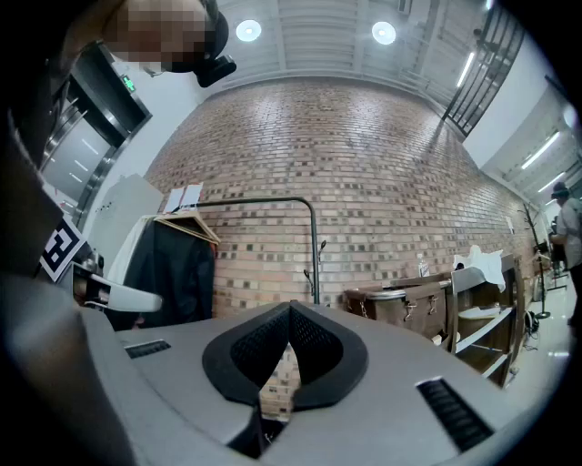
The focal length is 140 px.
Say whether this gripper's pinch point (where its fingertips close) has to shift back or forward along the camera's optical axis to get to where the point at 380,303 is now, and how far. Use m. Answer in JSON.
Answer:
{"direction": "forward", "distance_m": 0.280}

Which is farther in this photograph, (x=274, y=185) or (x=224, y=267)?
(x=274, y=185)

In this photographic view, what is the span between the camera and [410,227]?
855 millimetres

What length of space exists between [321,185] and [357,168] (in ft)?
1.281

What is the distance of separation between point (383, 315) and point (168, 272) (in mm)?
982

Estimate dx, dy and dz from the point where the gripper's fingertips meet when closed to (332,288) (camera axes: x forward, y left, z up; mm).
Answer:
(670, -251, -273)

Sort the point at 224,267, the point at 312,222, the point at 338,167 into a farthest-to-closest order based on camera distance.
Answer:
the point at 338,167 → the point at 224,267 → the point at 312,222

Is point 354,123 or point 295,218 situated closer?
point 295,218

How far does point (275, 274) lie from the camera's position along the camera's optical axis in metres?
0.832

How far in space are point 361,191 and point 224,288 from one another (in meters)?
1.216

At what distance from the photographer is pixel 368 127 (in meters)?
1.288

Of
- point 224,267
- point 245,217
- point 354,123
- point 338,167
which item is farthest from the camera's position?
point 354,123

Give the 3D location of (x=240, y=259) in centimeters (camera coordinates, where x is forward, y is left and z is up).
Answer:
(88.1, 34.1, -17.5)

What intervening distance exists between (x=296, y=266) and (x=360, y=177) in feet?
2.886

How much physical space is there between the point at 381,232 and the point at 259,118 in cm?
195.4

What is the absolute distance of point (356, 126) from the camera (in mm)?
1299

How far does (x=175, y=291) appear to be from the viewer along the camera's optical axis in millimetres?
579

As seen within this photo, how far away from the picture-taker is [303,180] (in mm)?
1057

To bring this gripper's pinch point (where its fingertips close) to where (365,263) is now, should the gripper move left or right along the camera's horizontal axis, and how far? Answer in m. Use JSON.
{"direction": "right", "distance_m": 0.474}

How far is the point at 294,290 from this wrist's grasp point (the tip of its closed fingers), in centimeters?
74.3

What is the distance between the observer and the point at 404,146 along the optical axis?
1158 mm

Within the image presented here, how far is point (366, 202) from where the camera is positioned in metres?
0.949

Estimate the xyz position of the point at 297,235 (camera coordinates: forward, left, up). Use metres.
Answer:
(0.906, -0.041, -0.011)

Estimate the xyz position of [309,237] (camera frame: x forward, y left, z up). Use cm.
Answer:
(89.6, -11.8, -2.3)

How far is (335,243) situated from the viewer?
0.866 meters

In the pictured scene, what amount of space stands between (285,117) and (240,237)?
5.266ft

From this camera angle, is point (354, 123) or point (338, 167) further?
point (354, 123)
